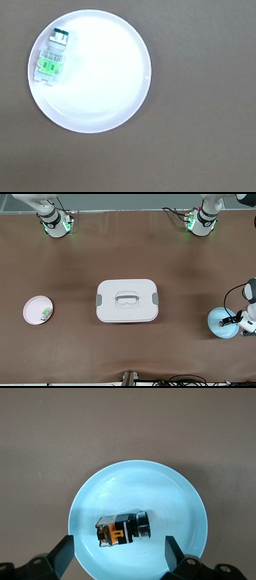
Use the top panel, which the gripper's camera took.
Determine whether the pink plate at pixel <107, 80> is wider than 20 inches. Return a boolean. false
